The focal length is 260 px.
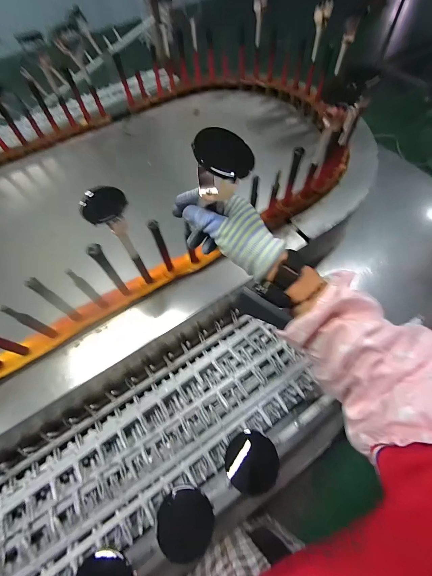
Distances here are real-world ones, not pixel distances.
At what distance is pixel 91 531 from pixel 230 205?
61.3 cm

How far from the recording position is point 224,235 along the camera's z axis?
1.001ft

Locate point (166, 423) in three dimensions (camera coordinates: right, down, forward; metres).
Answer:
(-0.106, 0.286, 0.553)

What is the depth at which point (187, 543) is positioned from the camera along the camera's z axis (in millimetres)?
269

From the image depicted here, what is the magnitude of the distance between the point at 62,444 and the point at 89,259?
0.709m

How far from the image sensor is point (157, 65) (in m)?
0.854

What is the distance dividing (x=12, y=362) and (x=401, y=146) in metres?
2.915

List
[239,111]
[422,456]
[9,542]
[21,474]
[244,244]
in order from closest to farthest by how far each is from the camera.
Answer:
1. [422,456]
2. [244,244]
3. [9,542]
4. [21,474]
5. [239,111]

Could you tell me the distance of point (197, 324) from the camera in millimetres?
630

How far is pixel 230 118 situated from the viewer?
2.855 ft

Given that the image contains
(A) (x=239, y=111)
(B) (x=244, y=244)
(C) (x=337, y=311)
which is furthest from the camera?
(A) (x=239, y=111)

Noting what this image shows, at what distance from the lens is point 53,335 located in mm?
487

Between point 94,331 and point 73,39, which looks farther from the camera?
point 73,39

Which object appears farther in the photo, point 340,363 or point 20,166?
point 20,166

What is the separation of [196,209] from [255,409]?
439mm

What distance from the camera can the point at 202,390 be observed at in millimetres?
589

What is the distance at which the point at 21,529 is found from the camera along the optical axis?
47.8 cm

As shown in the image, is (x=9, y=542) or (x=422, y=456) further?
(x=9, y=542)

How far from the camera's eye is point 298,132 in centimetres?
81.5

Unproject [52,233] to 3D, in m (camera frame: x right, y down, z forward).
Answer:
(-0.609, -0.204, 0.972)

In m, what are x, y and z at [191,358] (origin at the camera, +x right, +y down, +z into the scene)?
(-0.057, 0.168, 0.620)

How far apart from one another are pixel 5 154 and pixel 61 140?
163 millimetres

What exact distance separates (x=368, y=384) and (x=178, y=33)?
1.106 metres
